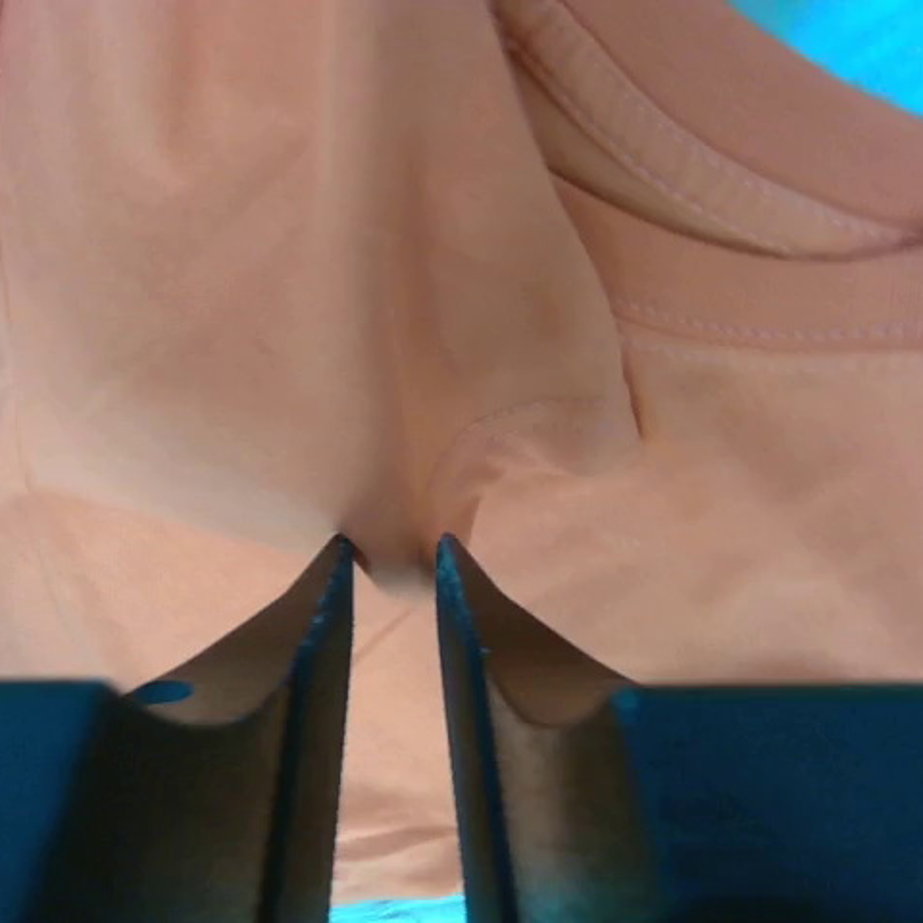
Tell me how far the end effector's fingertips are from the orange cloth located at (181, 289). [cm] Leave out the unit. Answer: 7.9
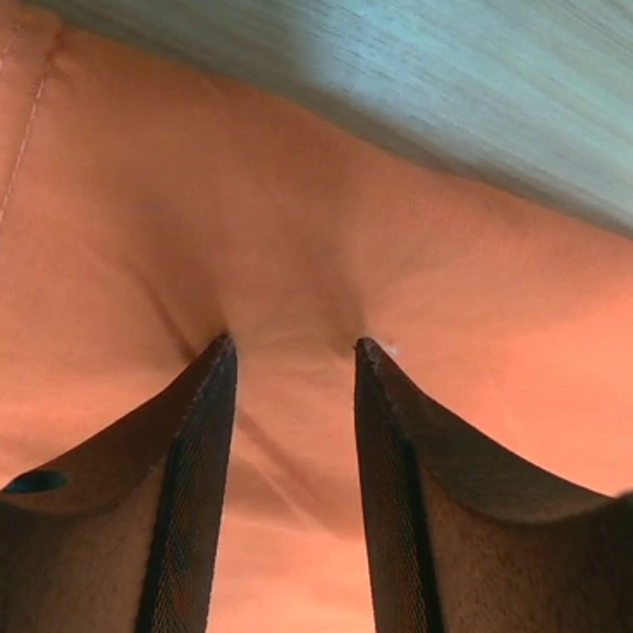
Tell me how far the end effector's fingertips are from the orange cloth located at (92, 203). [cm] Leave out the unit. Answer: 5.5
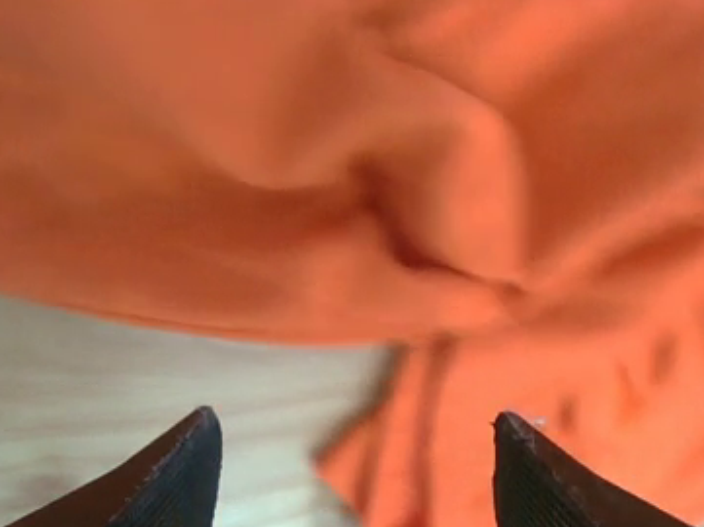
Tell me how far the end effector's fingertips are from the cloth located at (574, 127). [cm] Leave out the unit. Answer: 11.0
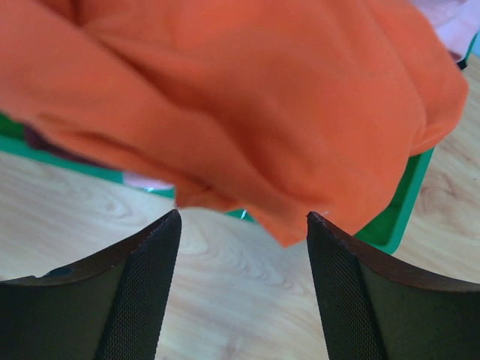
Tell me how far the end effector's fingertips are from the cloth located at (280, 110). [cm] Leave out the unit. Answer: 6.9
